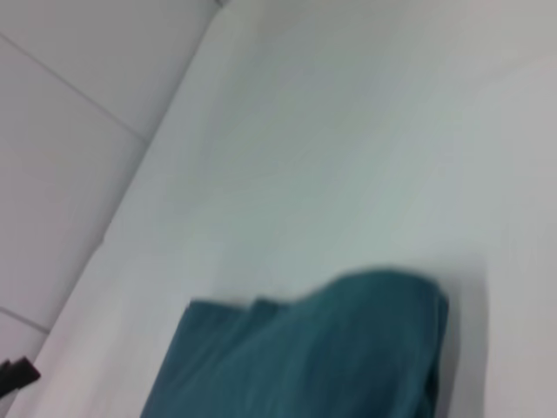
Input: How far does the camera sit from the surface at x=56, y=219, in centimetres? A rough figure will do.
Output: Depth: 88 cm.
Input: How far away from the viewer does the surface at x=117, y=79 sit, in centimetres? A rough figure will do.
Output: Somewhere near 100 cm.
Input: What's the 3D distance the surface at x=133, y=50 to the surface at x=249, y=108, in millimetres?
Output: That's roughly 436 mm.
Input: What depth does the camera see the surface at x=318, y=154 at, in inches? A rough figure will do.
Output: That's 20 in.
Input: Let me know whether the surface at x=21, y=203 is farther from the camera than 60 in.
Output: No
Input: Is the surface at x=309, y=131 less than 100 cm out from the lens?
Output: Yes
